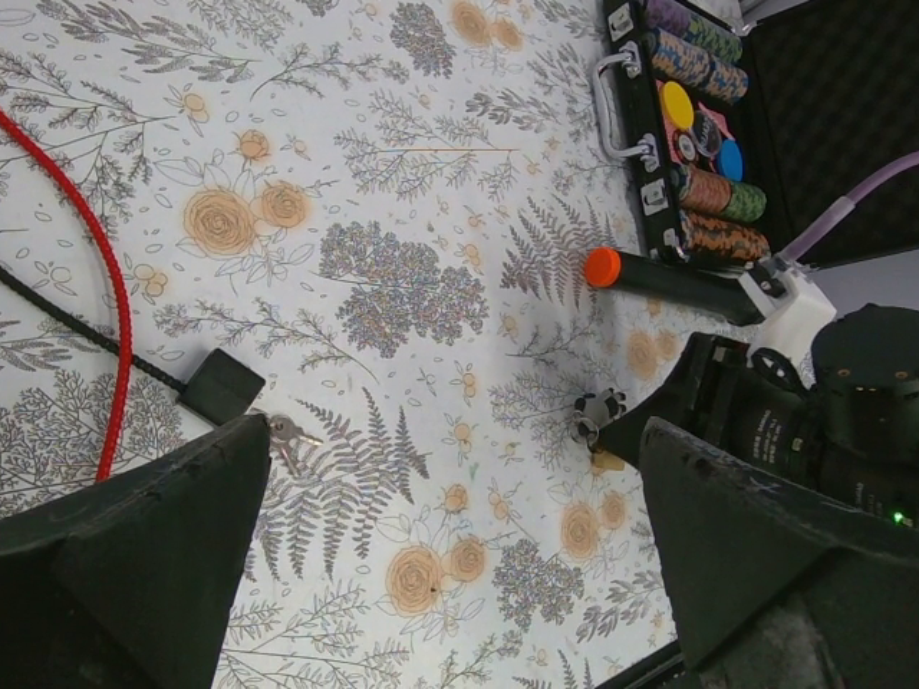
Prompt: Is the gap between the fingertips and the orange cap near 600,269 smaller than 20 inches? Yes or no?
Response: yes

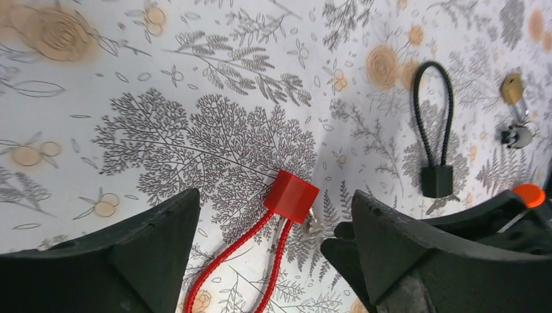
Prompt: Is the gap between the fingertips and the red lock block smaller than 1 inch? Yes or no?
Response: no

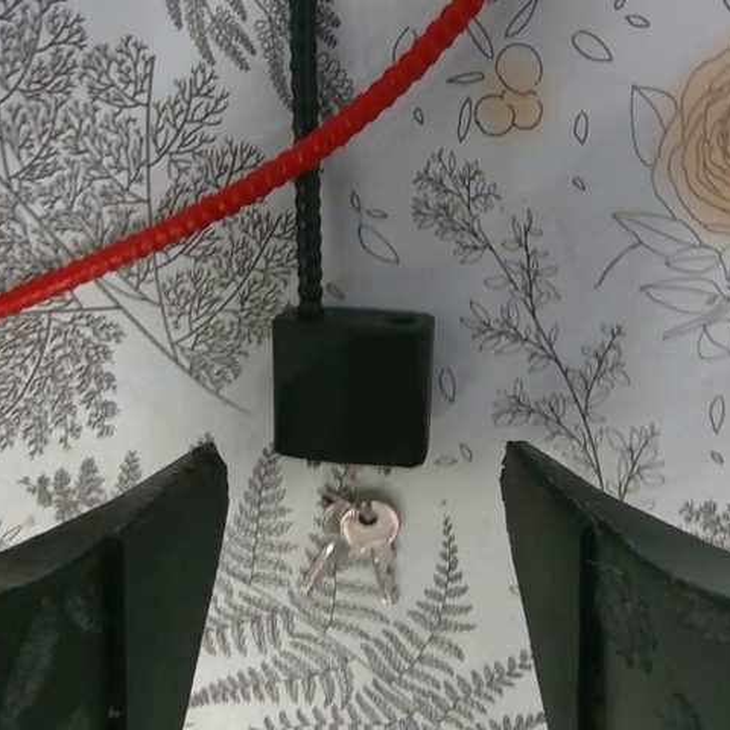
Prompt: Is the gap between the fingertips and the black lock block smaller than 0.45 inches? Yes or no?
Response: no

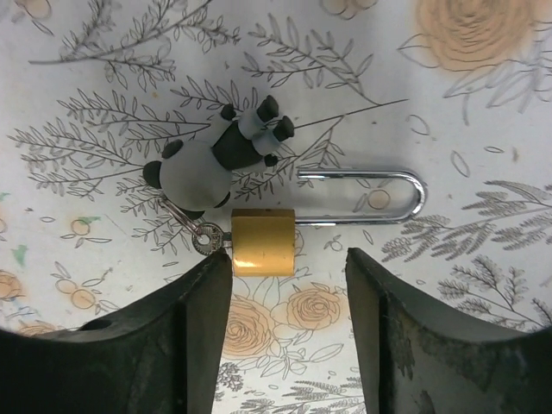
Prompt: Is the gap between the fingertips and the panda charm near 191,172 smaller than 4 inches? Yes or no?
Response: yes

